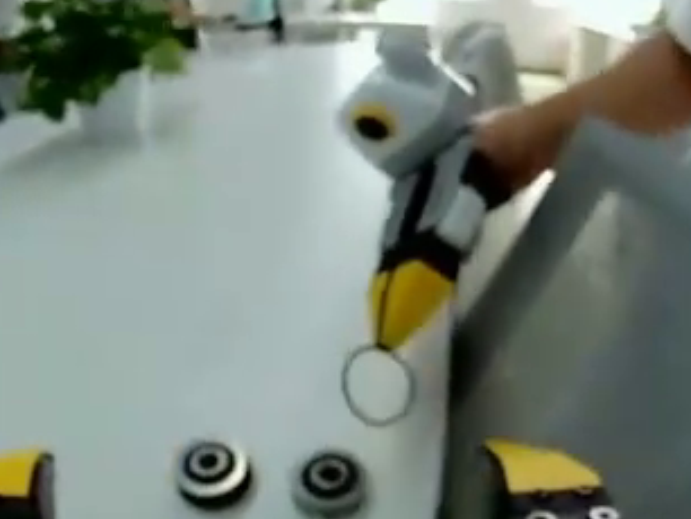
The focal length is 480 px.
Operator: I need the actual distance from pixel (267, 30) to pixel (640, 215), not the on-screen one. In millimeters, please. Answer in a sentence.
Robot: A string stretched from pixel (267, 30) to pixel (640, 215) would measure 2086 mm.
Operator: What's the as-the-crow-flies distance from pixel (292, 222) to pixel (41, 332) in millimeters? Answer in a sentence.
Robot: Taking depth into account, pixel (292, 222) and pixel (41, 332) are 285 mm apart.
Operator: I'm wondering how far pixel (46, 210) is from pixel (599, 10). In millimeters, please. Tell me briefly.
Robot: Between pixel (599, 10) and pixel (46, 210), the distance is 5528 mm.
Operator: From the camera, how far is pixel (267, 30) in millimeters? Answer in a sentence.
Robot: From the look of it, pixel (267, 30) is 1985 mm from the camera.
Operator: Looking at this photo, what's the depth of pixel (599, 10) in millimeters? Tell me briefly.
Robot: The depth at pixel (599, 10) is 4201 mm.
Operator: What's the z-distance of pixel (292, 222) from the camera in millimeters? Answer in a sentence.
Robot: From the look of it, pixel (292, 222) is 523 mm from the camera.
